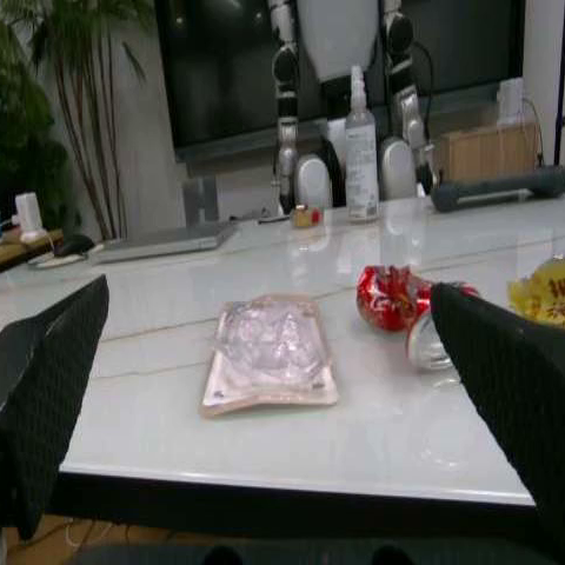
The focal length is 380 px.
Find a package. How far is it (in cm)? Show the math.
Position in the image: (271, 359)
Opposite edges: (213, 358), (327, 347)
Size in the image = sqrt((327 - 213)^2 + (358 - 347)^2) = 115 px
Real size: about 10.6 cm
Distance from the camera = focal length * real size / size in the image = 380 * 10.6 / 115 = 35.0 cm
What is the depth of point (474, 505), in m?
0.196
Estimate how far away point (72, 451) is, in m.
0.290
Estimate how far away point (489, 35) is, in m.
1.922
